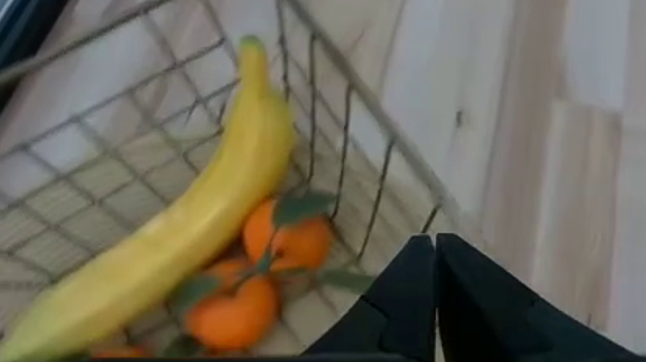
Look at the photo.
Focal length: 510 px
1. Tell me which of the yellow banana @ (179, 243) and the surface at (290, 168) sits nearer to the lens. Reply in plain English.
Between the surface at (290, 168) and the yellow banana @ (179, 243), the nearer to the camera turns out to be the yellow banana @ (179, 243).
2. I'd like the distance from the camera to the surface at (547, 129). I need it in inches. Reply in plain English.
The surface at (547, 129) has a depth from the camera of 12.0 inches.
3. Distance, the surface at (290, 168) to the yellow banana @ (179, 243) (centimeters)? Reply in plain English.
The real-world distance between the surface at (290, 168) and the yellow banana @ (179, 243) is approximately 8.4 centimeters.
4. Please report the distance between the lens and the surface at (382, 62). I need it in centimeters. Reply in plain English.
The distance from the camera to the surface at (382, 62) is 33.9 centimeters.
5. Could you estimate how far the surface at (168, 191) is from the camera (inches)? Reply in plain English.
From the lens, the surface at (168, 191) is about 12.8 inches away.
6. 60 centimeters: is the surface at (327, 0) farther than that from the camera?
No
